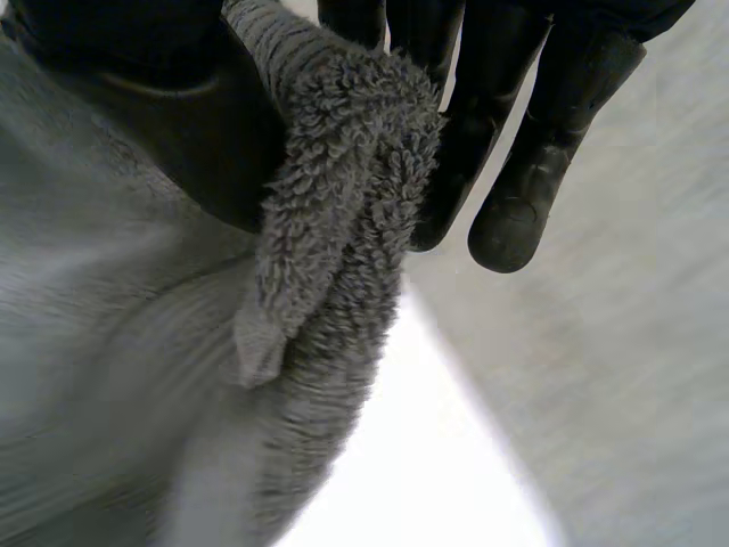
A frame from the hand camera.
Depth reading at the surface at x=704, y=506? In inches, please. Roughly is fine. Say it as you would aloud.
twenty inches

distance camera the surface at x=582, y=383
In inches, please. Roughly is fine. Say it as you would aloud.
twenty-three inches

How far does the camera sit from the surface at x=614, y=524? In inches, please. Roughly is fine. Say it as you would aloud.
twenty-three inches

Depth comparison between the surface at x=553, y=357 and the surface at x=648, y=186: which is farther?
the surface at x=553, y=357

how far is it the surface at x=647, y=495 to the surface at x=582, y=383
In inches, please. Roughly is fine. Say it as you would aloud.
six inches

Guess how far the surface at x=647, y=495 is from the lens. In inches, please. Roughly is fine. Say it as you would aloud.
twenty-two inches

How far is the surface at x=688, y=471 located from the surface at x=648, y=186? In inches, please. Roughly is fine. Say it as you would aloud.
thirteen inches

